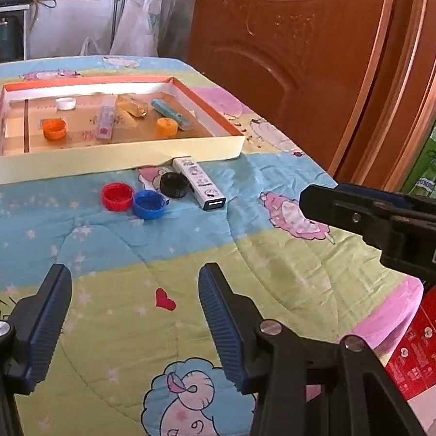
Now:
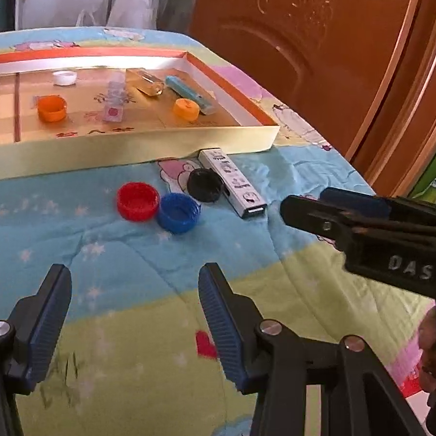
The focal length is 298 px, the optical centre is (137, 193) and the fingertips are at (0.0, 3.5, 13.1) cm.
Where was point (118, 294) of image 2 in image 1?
[98, 261]
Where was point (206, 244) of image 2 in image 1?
[171, 228]
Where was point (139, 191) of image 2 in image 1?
[119, 189]
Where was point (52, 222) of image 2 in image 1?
[53, 212]
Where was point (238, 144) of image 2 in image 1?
[208, 153]
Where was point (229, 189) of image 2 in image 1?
[194, 187]
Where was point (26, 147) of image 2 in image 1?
[34, 158]
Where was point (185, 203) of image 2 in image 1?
[155, 198]
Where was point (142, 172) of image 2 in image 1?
[125, 176]
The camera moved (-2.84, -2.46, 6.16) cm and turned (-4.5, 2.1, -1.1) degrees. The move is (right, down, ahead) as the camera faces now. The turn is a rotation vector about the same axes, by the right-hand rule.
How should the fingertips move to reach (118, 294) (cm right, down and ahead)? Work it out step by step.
In image 1: (98, 261)
Lens distortion: small
Without the rotation = (98, 261) rotated by (4.5, -2.1, 1.1) degrees = (86, 236)
Parallax in y = 236 − 294 = -58 px
Pixels from centre = 236 − 193 = 43 px
Depth = (focal length × move down − pixels from centre × move ahead) ÷ parallax = (298 × (-2.46) − 43 × 6.16) ÷ (-58) = (-733.08 − 264.88) ÷ (-58) = -997.96 ÷ (-58) = 17.2 cm
Right of the camera ≈ -1.1 cm
Down from the camera ≈ 6.1 cm
Offset = (right, down, depth) − fingertips = (-1.1, 6.1, 17.2) − (0.0, 3.5, 13.1) = (-1.1, 2.6, 4.1) cm
Between the fingers? no
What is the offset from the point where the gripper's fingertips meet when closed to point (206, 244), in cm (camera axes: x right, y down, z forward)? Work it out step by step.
In image 1: (171, 228)
Lens distortion: small
Without the rotation = (171, 228) rotated by (4.5, -2.1, 1.1) degrees = (159, 205)
Parallax in x = 159 − 206 = -47 px
Pixels from centre = 159 − 137 = 22 px
Depth = (focal length × move right − pixels from centre × move ahead) ÷ parallax = (298 × (-2.84) − 22 × 6.16) ÷ (-47) = (-846.32 − 135.52) ÷ (-47) = -981.84 ÷ (-47) = 20.9 cm
Right of the camera ≈ 5.0 cm
Down from the camera ≈ 3.7 cm
Offset = (right, down, depth) − fingertips = (5.0, 3.7, 20.9) − (0.0, 3.5, 13.1) = (5.0, 0.2, 7.8) cm
Between the fingers? no
